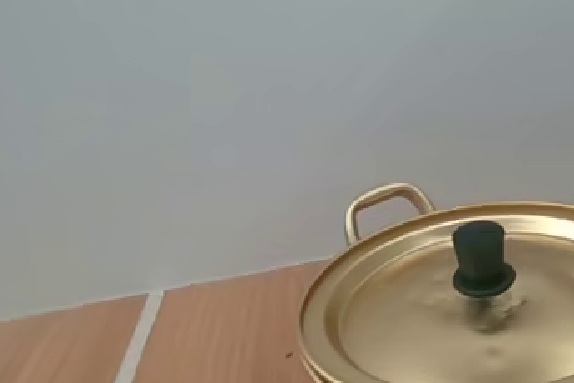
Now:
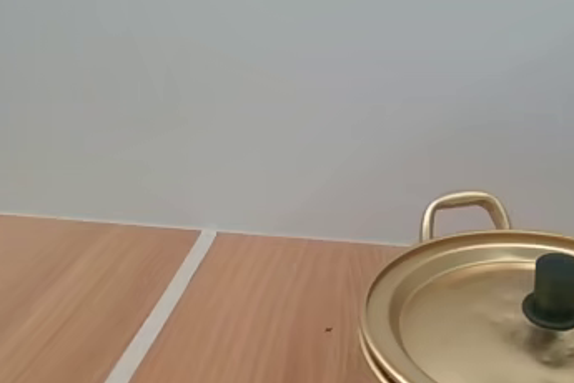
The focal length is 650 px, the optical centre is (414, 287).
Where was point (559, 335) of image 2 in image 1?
[493, 301]
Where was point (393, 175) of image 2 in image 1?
[317, 189]
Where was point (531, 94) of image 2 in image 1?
[426, 75]
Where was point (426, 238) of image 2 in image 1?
[352, 244]
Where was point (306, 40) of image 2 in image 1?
[194, 82]
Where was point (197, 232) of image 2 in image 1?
[144, 296]
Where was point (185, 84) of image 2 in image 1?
[89, 155]
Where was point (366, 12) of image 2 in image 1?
[244, 39]
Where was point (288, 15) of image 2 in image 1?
[169, 62]
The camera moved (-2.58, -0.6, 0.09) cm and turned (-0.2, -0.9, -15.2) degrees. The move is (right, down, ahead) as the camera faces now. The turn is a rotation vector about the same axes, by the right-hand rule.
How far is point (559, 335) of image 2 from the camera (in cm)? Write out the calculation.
Same point in image 1: (493, 301)
Lens distortion: small
Without the rotation = (493, 301) rotated by (0.2, 0.9, 15.2) degrees = (497, 320)
Disparity in x = 497 − 559 = -62 px
Pixels from centre = 497 − 414 = 83 px
Depth = (focal length × move right − pixels from centre × move ahead) / disparity = (650 × (-2.58) − 83 × 0.09) / (-62) = (-1677 − 7.47) / (-62) = -1684.47 / (-62) = 27.2 cm
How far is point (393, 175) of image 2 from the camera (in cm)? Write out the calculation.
Same point in image 1: (317, 189)
Lens distortion: small
Without the rotation = (317, 189) rotated by (0.2, 0.9, 15.2) degrees = (357, 166)
Disparity in x = 357 − 393 = -36 px
Pixels from centre = 357 − 414 = -57 px
Depth = (focal length × move right − pixels from centre × move ahead) / disparity = (650 × (-2.58) − (-57) × 0.09) / (-36) = (-1677 − (-5.13)) / (-36) = -1671.87 / (-36) = 46.4 cm
